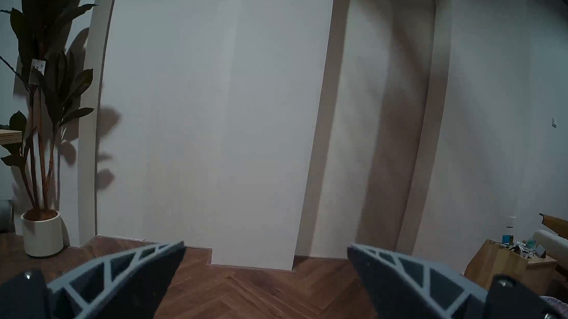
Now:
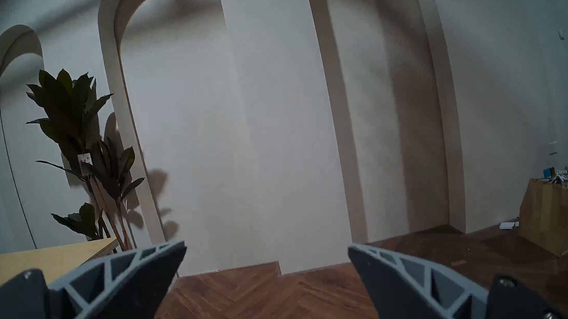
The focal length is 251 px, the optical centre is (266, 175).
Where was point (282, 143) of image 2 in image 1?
[258, 123]
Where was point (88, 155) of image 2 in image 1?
[43, 63]
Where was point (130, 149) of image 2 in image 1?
[89, 71]
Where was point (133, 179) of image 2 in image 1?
[81, 106]
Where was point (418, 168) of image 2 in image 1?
[379, 197]
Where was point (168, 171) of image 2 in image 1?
[122, 114]
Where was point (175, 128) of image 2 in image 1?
[148, 71]
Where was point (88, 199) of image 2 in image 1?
[25, 112]
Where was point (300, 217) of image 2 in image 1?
[250, 208]
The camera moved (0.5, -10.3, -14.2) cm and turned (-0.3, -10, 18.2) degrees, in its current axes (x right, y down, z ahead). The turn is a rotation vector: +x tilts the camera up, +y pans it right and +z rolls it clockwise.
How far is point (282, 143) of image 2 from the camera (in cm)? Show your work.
Same point in image 1: (258, 123)
Lens distortion: small
With the camera's turn undone = (258, 123) rotated by (0.3, 10, -18.2) degrees = (285, 120)
Shift in y = 120 - 143 = -23 px
Pixels from centre = 120 - 175 = -55 px
Depth = (focal length × move down - pixels from centre × move ahead) / shift = (251 × (-10.3) - (-55) × (-14.2)) / (-23) = (-2585.3 - 781) / (-23) = -3366.3 / (-23) = 146.4 cm
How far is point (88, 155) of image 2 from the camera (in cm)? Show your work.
Same point in image 1: (43, 63)
Lens distortion: too large to triangulate
Estimated depth ≈ 137.9 cm
